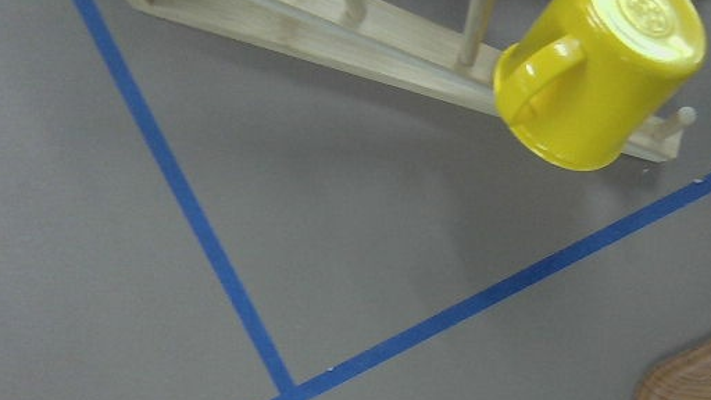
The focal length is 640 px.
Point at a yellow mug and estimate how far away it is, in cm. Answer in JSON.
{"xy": [617, 40], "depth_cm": 25.3}
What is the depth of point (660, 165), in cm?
37.4
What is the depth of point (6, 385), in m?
0.355
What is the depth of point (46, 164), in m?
0.358
